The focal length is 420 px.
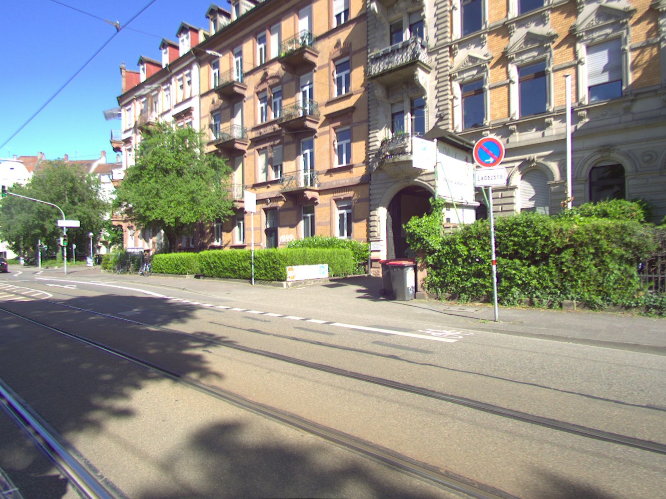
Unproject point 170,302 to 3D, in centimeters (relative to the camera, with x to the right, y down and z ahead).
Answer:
(-544, 173, 1359)

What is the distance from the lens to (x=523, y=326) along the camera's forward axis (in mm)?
8292

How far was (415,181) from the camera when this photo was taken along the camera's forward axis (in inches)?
727

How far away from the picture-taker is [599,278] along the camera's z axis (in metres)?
9.18

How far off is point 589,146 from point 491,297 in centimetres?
762

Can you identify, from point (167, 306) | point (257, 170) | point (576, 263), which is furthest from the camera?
point (257, 170)

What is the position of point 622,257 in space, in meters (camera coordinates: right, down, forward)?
(5.90, 0.16, 8.90)

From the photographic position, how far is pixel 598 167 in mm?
14560

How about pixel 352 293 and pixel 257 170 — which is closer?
pixel 352 293

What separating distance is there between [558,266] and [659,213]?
625 centimetres

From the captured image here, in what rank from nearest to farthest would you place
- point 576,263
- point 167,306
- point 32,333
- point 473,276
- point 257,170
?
point 32,333 < point 576,263 < point 473,276 < point 167,306 < point 257,170

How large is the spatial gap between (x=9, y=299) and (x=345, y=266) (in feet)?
44.8

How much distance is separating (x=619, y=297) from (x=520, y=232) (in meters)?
2.28

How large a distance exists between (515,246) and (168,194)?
18.6m

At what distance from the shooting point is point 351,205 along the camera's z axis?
20.9 meters

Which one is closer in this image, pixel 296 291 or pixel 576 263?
pixel 576 263

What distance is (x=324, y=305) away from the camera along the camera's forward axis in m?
12.4

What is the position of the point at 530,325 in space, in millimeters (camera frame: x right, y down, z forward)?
(3802, 1432, 8294)

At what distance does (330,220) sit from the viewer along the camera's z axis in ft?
71.7

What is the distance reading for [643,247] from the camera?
8684mm

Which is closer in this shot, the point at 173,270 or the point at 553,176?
the point at 553,176

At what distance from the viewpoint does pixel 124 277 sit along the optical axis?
90.6ft

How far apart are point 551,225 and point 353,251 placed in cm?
1107
